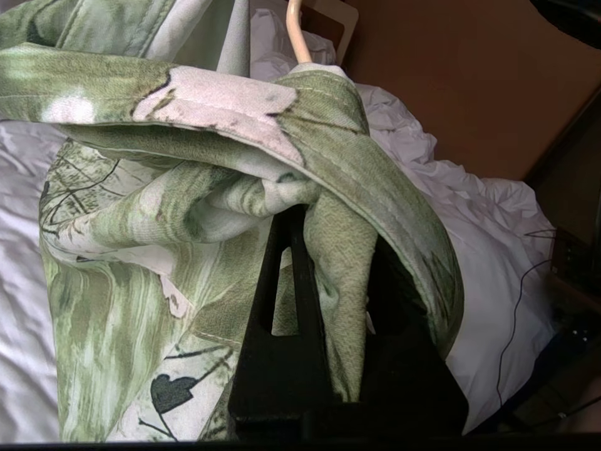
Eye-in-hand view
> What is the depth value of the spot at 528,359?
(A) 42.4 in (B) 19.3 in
(A)
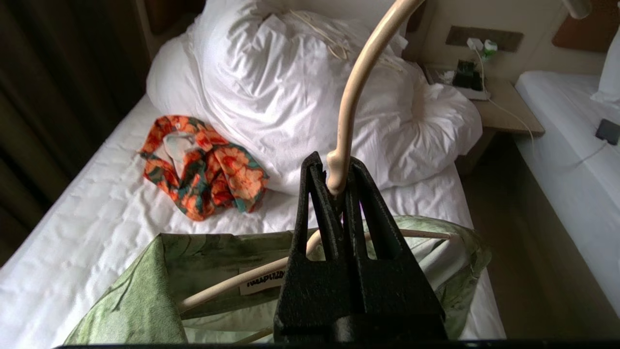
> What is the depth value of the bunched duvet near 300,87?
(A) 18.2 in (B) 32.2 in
(B)
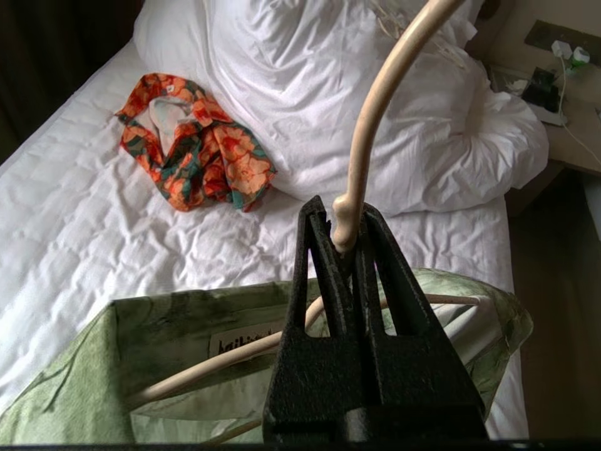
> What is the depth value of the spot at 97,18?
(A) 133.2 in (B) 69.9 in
(B)
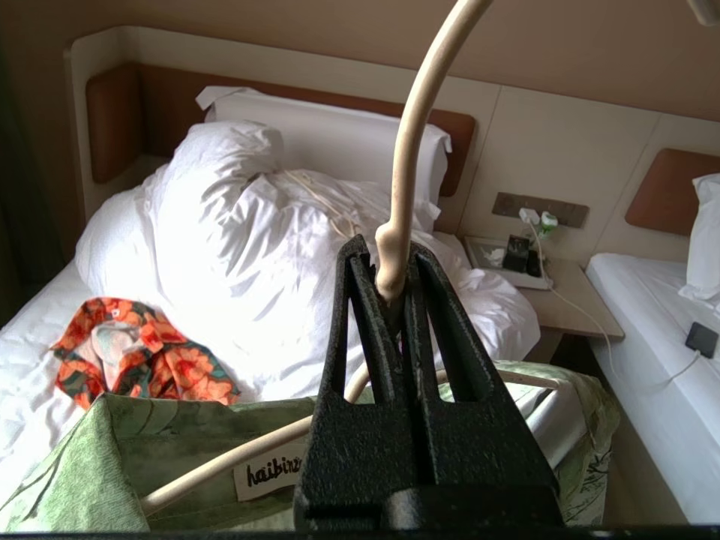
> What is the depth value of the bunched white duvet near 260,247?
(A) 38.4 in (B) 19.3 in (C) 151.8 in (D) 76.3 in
(A)
